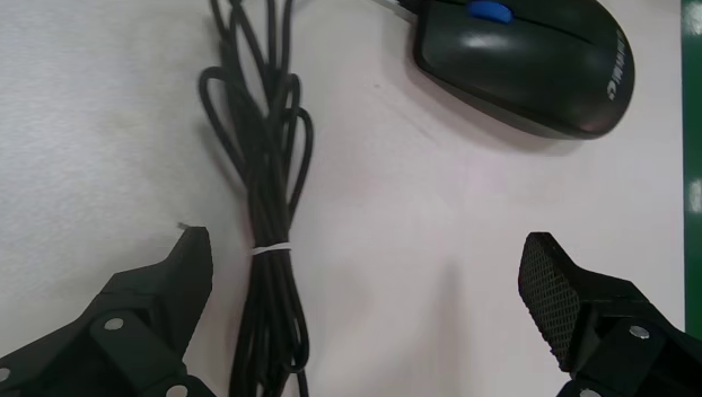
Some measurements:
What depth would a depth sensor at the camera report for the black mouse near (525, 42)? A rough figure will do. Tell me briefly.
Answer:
Maybe 21 centimetres.
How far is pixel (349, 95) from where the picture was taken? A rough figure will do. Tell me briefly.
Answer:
Roughly 21 centimetres from the viewpoint.
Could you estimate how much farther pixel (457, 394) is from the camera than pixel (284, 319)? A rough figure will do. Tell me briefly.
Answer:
Around 4 centimetres deeper.
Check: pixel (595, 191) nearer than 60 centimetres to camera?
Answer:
yes
